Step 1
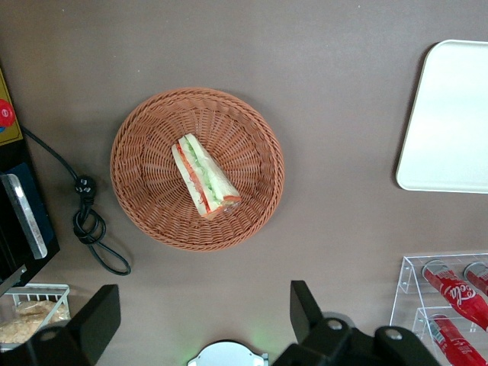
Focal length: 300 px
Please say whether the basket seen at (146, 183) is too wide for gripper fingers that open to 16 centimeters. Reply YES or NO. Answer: YES
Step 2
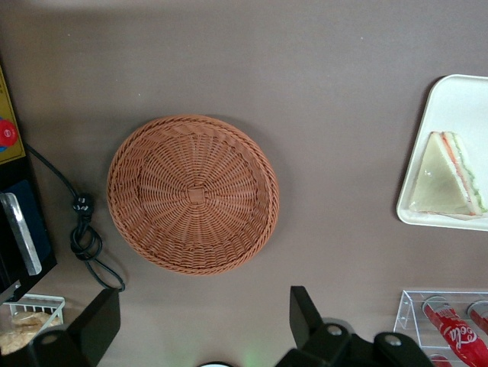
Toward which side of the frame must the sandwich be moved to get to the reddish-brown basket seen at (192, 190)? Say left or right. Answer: left
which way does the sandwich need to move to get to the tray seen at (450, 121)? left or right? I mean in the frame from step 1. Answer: right
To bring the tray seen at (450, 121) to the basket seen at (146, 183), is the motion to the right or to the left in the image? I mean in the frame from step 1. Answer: left
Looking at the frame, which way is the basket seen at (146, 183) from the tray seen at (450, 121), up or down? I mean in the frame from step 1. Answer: down
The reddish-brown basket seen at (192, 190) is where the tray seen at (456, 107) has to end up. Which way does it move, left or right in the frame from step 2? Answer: left
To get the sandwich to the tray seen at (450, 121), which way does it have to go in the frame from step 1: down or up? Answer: up
